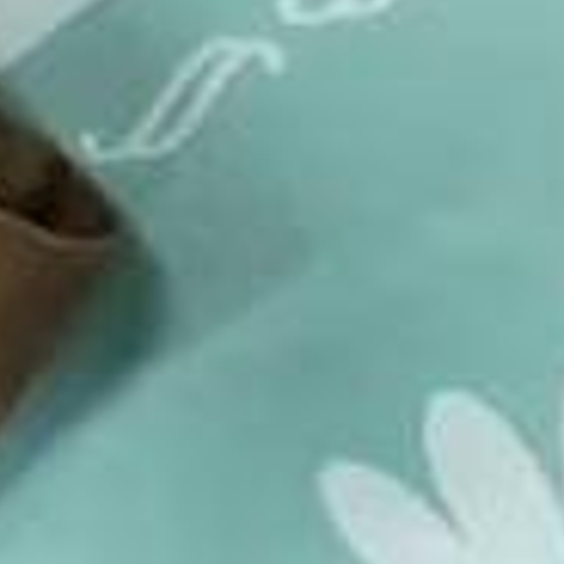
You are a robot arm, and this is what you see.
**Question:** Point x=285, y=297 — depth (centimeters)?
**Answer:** 22.0 centimeters.

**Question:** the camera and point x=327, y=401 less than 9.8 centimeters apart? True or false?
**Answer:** False.

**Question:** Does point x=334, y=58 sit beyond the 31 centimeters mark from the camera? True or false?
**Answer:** False.

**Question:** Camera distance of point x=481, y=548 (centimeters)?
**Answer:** Depth: 21.6 centimeters.

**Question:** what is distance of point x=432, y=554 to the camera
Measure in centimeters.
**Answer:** Somewhere near 21.9 centimeters.

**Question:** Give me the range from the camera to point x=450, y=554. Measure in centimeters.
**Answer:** I'd estimate 21.8 centimeters.

